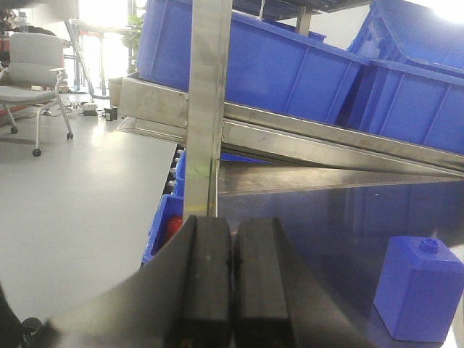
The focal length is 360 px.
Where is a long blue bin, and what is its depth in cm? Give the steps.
Position in the image: (407, 103)
Endpoints: (404, 140), (421, 68)
Span in the image = √((421 - 404)² + (140 - 68)²) = 74 px
Actual span ≈ 14.3 cm
Depth = focal length · actual span / span in the image = 360 · 14.3 / 74 = 69.6 cm
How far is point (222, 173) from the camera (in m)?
0.603
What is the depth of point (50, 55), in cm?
267.3
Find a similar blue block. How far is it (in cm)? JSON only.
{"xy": [421, 283], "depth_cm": 26.9}
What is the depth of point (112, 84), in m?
0.679
